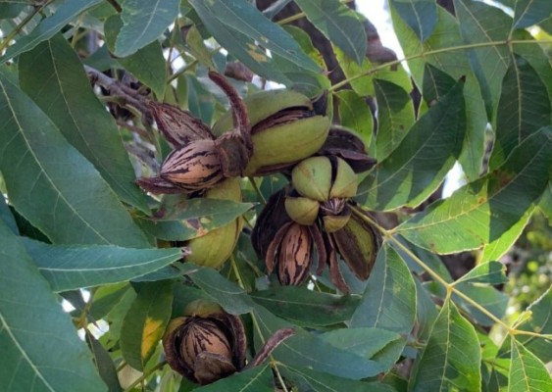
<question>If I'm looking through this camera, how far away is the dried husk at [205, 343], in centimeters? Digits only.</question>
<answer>48.0</answer>
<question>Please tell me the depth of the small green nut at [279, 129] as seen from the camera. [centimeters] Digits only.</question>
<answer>51.4</answer>
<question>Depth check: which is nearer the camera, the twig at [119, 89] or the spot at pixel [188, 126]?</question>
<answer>spot at pixel [188, 126]</answer>
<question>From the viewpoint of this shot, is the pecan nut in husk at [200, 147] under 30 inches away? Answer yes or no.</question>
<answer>yes</answer>
